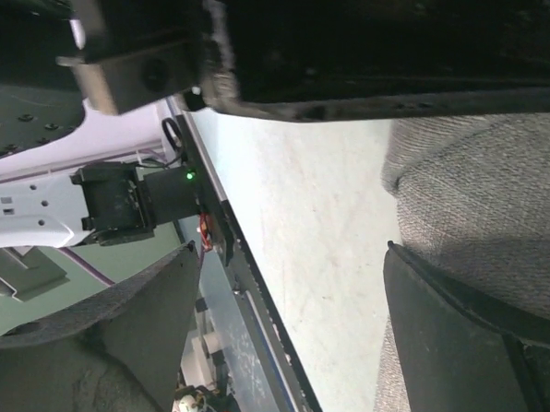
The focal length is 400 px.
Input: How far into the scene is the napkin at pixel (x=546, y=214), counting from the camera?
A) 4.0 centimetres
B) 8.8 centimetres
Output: B
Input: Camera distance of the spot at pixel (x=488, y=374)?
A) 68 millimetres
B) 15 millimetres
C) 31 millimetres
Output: A
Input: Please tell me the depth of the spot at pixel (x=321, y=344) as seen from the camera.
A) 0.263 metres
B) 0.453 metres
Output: A
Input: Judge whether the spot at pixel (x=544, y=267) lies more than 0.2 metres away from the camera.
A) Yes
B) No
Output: B
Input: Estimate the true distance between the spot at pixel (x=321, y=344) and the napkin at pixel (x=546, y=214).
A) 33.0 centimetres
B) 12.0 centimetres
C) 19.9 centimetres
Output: C
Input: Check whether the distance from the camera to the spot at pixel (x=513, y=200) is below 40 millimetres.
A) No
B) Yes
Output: A
